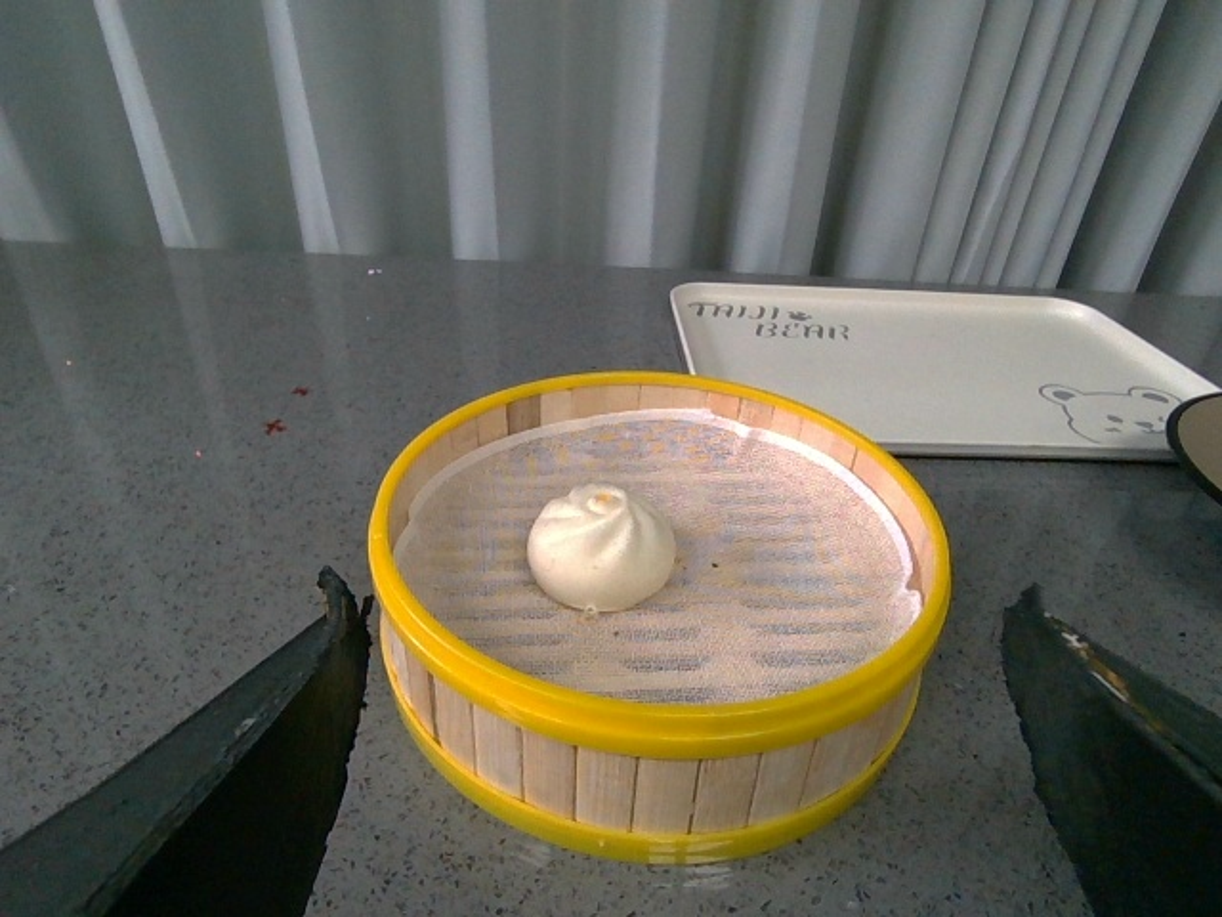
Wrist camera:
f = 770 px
Operator: Before I pick it up, is the bun at (598, 547) wider than 37 millimetres?
[A] No
[B] Yes
Robot: [B] Yes
Operator: What's the straight distance from the basket at (650, 730) over to the bun at (598, 547)?
[A] 199 millimetres
[B] 430 millimetres
[C] 92 millimetres
[D] 43 millimetres
Robot: [C] 92 millimetres
Operator: Camera-to-basket at (650, 730) range?
[A] 288 millimetres
[B] 105 millimetres
[C] 147 millimetres
[D] 206 millimetres
Robot: [D] 206 millimetres
Operator: Estimate the distance between the camera and the bun at (598, 547).
[A] 286 millimetres
[B] 164 millimetres
Robot: [A] 286 millimetres
